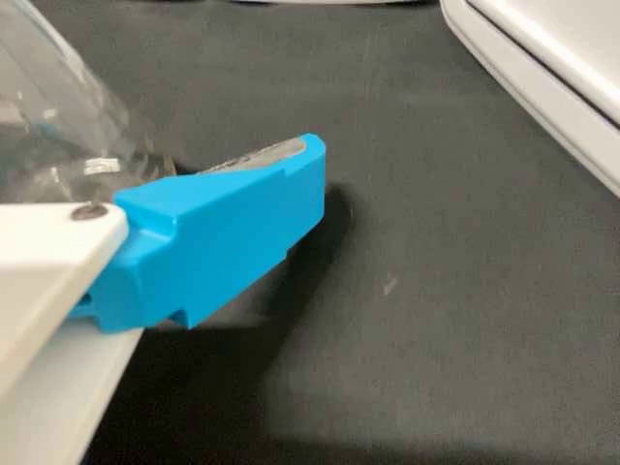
| the spot at pixel (511,290) z-depth | 0.164 metres |
| the spot at pixel (296,69) depth estimate | 0.261 metres |
| the spot at pixel (494,164) depth | 0.205 metres |
| camera proximity the spot at pixel (364,398) vs the spot at pixel (204,125) | the spot at pixel (364,398) |
| the spot at pixel (494,164) ↔ the spot at pixel (204,125) distance | 0.152 metres |
| distance camera to the spot at pixel (214,103) | 0.245 metres |
| the spot at pixel (274,374) depth estimate | 0.149 metres |
| the spot at pixel (364,398)–the spot at pixel (214,103) distance | 0.181 metres |
